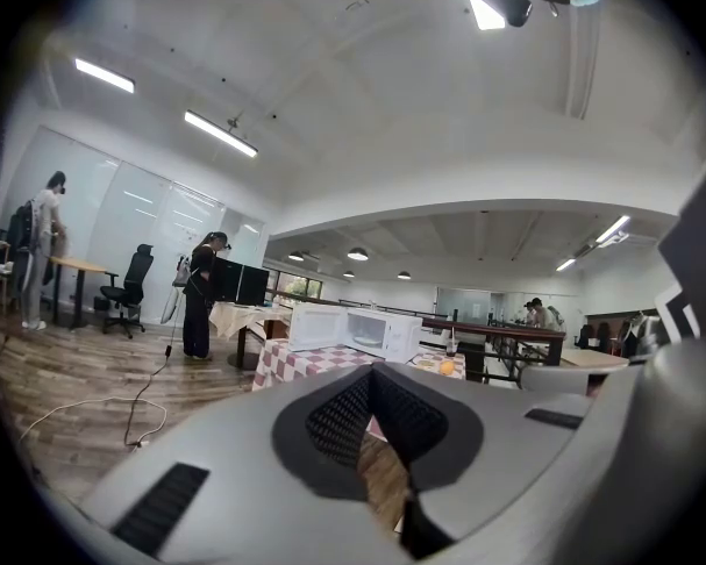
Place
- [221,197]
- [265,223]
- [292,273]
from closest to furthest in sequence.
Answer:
[221,197] → [265,223] → [292,273]

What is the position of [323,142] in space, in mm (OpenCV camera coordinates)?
(-500, -2245, 2362)

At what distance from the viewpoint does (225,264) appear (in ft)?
5.61

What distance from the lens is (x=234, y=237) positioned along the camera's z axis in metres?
3.13

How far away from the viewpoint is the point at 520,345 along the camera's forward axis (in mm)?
1961

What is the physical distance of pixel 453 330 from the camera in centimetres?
110.0

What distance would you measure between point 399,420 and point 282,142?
3.64 m

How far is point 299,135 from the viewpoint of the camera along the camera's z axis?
228.6 cm

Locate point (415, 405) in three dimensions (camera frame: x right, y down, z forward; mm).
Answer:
(27, 55, 67)

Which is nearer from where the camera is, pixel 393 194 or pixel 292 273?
pixel 393 194

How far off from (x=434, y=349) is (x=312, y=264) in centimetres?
454.9

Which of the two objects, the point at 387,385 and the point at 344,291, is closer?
the point at 387,385

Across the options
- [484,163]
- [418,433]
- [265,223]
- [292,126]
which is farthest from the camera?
[265,223]

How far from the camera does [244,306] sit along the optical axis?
6.083 feet

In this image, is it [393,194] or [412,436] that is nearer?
[412,436]

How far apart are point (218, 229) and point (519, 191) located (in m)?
4.35

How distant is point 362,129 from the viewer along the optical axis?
2026 mm

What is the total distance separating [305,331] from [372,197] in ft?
5.94

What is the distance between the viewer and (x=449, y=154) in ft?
4.90

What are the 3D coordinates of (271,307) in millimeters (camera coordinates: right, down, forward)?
(-1044, 321, 2148)

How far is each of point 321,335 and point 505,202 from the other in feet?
5.98

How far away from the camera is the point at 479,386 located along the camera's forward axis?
0.208 feet

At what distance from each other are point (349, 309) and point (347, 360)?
322 mm
